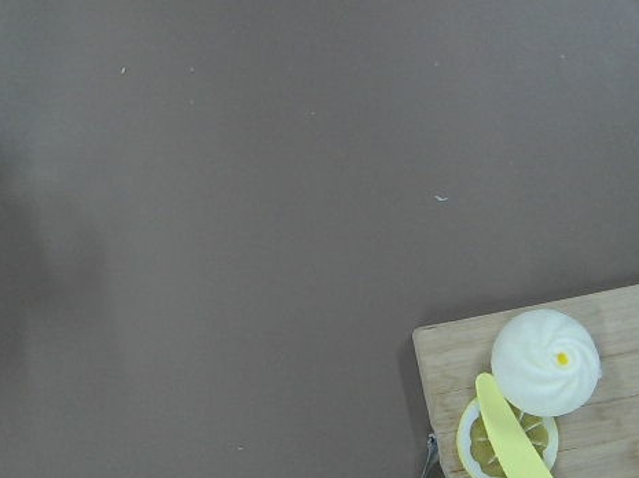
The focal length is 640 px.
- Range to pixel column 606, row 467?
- The camera is 36 centimetres from pixel column 606, row 467.
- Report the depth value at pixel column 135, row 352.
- Its depth is about 40 centimetres.
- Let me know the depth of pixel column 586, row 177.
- Roughly 42 centimetres from the viewpoint.
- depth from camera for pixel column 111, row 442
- Close to 38 centimetres.
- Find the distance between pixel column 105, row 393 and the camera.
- Somewhere near 39 centimetres.
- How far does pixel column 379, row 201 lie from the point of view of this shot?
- The depth is 41 centimetres.
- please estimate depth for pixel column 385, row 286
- Looks like 40 centimetres.
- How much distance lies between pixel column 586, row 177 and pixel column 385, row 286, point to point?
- Somewhere around 15 centimetres.
